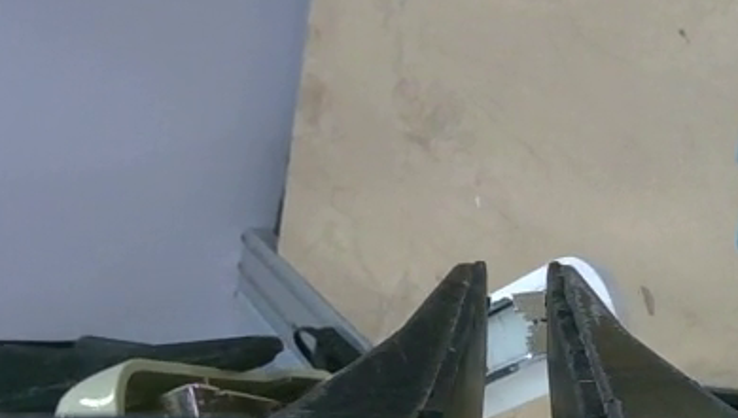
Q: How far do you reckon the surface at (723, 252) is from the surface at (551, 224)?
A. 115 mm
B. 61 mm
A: A
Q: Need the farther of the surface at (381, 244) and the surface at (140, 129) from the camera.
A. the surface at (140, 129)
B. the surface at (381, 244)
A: A
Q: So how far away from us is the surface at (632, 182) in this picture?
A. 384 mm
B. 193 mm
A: A
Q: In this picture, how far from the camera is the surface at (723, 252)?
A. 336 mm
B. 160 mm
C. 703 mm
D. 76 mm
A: A
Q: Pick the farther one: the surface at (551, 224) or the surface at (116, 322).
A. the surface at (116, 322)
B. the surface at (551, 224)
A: A
